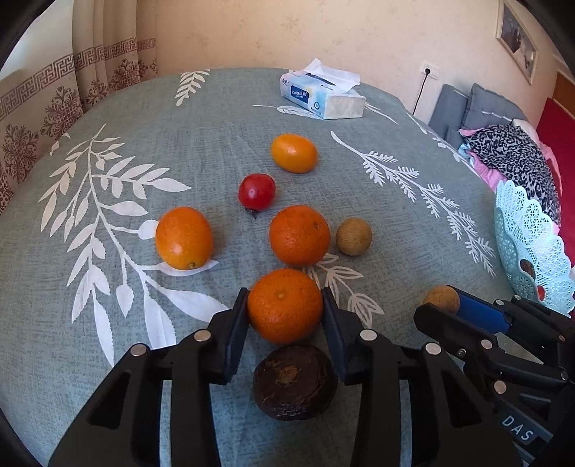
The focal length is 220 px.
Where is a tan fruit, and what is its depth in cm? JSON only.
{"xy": [354, 232], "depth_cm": 14.2}
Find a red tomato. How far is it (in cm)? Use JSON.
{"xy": [256, 192], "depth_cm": 15.4}
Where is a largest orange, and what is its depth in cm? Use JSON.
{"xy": [284, 302], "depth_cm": 9.8}
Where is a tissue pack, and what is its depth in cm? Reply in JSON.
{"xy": [304, 88], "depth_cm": 28.7}
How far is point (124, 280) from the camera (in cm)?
11.9
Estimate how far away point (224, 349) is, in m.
0.073
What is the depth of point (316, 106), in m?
0.289
